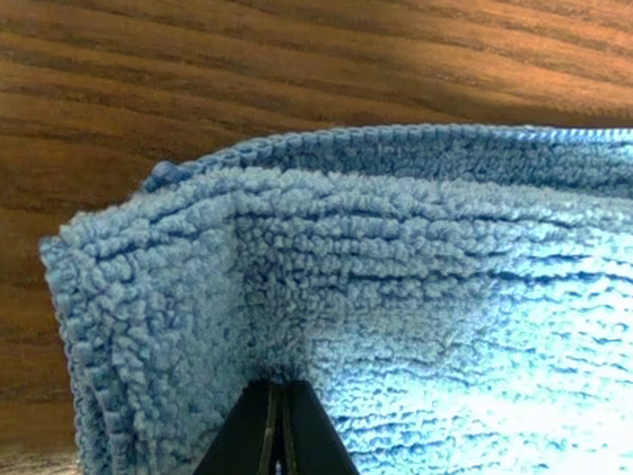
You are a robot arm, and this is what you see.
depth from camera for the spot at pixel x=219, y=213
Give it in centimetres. Approx. 8.2 centimetres.
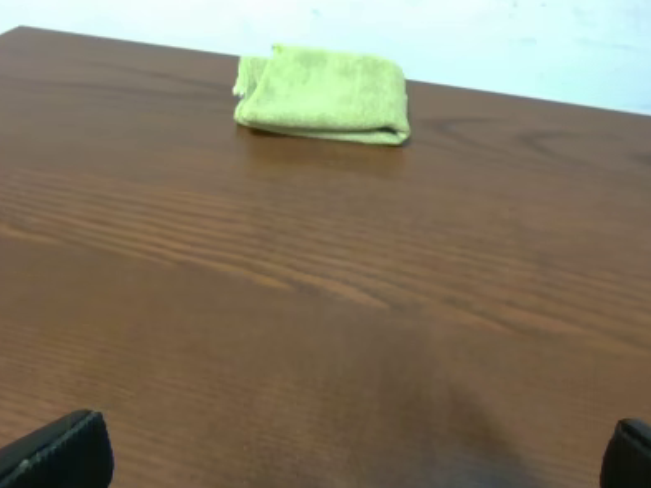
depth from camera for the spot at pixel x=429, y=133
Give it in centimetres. Approx. 49.6 centimetres.
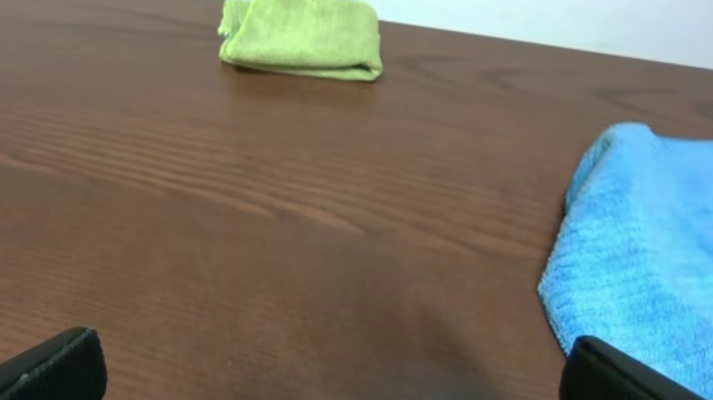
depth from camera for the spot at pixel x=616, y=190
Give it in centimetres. Approx. 32.7 centimetres.
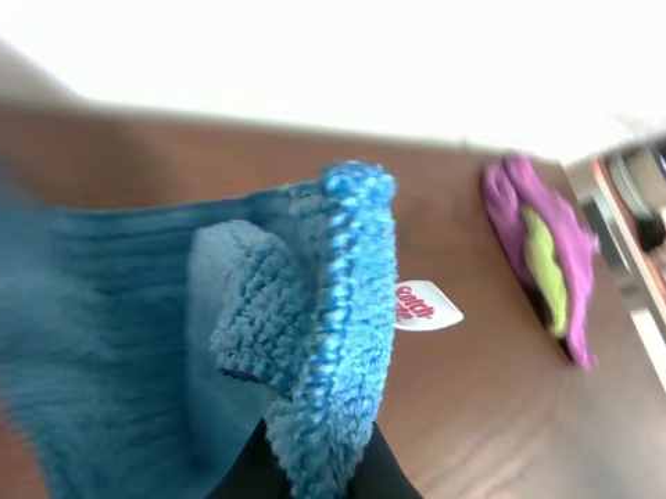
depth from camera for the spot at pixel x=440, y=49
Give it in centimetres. Approx. 40.3 centimetres.
